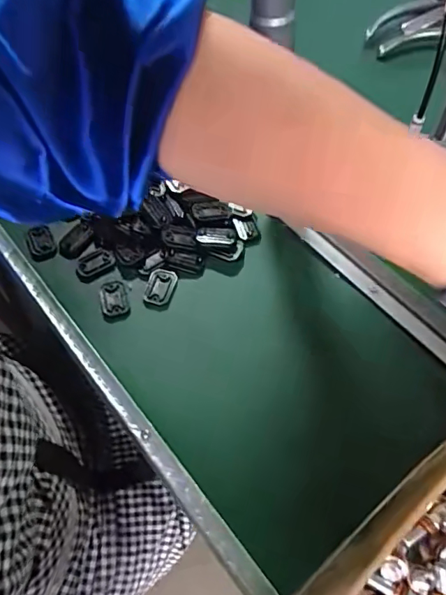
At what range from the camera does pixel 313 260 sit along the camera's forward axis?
19.80 inches

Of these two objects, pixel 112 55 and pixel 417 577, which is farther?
pixel 417 577

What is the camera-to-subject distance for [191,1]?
205 millimetres

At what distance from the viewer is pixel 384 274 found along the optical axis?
19.01 inches

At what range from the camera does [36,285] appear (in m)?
0.484

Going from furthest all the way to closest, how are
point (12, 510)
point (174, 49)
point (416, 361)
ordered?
1. point (416, 361)
2. point (12, 510)
3. point (174, 49)

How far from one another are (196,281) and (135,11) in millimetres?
304

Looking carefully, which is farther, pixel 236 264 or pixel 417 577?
pixel 236 264

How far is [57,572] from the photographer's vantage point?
0.383 meters

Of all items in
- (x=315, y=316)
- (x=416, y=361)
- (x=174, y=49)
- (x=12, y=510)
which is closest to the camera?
(x=174, y=49)

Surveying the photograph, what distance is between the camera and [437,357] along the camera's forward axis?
43.7 cm

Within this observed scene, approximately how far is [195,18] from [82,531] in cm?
41.8

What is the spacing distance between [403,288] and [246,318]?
0.523ft

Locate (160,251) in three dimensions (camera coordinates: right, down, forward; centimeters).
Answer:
(-6.7, -4.7, 50.0)

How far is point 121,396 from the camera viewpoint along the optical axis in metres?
0.415

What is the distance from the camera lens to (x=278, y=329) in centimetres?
49.3

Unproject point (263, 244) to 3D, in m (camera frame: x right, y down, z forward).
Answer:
(0.044, -0.056, 0.522)

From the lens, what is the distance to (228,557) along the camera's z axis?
0.341m

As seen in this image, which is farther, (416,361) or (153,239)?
(153,239)

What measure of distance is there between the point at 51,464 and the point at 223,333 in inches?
8.44

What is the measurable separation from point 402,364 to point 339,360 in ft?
0.193

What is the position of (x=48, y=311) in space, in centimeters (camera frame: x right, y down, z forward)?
(-17.9, 1.5, 47.3)

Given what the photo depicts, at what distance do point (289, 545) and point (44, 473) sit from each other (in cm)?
25.4
